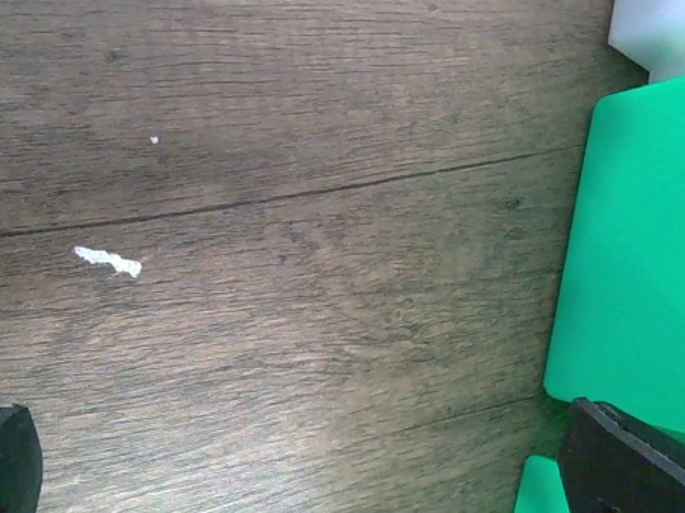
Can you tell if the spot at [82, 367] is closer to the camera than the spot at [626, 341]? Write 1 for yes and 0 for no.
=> 1
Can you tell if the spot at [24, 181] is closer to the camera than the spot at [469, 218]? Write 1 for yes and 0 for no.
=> 1
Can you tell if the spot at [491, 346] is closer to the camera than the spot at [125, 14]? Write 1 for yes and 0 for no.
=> 0
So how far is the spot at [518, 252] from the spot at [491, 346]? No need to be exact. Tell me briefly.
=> About 31 mm, straight-line.
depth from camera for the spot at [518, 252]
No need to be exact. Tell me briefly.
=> Roughly 191 mm from the viewpoint.
